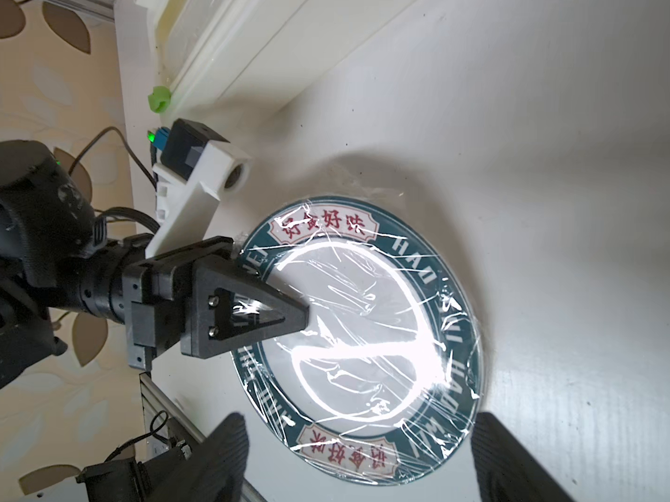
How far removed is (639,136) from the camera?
114 mm

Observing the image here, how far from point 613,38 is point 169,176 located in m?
0.249

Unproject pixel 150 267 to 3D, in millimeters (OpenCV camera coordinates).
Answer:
(-124, 10, 220)

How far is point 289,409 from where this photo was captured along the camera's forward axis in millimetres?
250

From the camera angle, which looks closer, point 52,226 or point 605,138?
point 605,138

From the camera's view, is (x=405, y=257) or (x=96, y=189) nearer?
(x=405, y=257)

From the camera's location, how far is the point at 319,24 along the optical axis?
18.1 cm

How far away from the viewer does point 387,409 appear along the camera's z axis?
201 mm

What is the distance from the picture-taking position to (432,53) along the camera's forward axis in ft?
0.552

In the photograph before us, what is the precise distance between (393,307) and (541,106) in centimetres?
12.1

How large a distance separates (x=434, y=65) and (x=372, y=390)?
18.7 cm

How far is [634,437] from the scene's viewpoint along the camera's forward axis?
0.123 metres

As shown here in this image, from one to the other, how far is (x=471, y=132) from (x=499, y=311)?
0.086 m

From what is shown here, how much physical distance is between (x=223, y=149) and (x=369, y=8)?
119 millimetres

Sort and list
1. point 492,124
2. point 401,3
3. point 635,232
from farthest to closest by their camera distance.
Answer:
point 401,3 → point 492,124 → point 635,232

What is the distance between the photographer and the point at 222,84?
0.723 ft

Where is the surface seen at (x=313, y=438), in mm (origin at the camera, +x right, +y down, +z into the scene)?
(-15, 132, 237)

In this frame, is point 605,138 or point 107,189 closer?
point 605,138

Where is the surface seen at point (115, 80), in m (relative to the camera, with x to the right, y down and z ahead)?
(-0.472, -0.343, 0.712)

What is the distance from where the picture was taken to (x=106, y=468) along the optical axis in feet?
1.529

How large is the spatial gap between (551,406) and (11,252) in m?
0.335

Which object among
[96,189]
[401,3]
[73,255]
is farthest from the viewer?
[96,189]

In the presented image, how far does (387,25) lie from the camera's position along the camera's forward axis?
0.611ft
